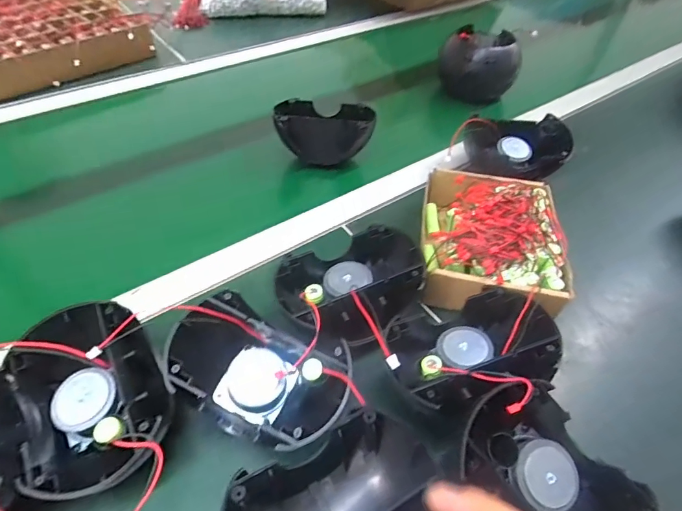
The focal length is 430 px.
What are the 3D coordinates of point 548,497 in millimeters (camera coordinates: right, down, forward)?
(134, 156, 275)

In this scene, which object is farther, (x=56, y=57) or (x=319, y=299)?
(x=56, y=57)

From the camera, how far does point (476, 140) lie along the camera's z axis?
54.8cm

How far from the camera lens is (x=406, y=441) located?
294 millimetres

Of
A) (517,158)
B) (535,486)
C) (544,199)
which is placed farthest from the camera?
(517,158)

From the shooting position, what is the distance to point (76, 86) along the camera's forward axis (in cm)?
68.6

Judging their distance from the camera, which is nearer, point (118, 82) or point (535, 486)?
point (535, 486)

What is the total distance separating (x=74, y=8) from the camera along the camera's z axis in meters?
0.786

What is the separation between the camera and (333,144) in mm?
552

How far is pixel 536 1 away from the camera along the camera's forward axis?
1.420m

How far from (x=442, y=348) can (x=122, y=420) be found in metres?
0.239

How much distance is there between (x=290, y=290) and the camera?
39.5 cm

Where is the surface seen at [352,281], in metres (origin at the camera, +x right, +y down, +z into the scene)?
(0.011, 0.023, 0.383)

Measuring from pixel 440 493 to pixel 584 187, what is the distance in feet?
3.631

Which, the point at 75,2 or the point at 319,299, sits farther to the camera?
the point at 75,2

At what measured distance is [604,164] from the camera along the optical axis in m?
1.009

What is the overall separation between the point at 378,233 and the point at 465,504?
252 millimetres

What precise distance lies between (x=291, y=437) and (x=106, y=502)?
14.4cm

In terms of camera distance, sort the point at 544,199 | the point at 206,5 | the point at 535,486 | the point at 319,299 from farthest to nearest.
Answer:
the point at 206,5 → the point at 544,199 → the point at 319,299 → the point at 535,486

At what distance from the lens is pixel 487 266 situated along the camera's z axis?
392 mm

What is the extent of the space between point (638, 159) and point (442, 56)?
488 millimetres

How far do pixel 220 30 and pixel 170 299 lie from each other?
2.401 ft

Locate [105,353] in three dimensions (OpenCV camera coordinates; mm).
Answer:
(-168, 70, 304)
